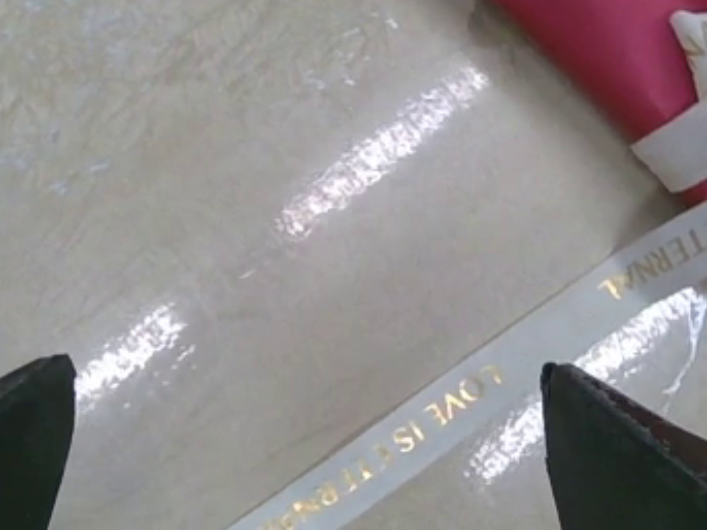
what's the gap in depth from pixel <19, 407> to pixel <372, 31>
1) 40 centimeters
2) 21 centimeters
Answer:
2)
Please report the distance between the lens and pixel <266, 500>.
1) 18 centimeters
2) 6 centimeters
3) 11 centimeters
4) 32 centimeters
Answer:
4)
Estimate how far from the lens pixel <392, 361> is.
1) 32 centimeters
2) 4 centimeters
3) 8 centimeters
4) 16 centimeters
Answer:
1)
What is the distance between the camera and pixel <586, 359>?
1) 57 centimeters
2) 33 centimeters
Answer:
2)
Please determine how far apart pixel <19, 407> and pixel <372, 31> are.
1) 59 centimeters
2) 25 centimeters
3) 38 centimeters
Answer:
2)
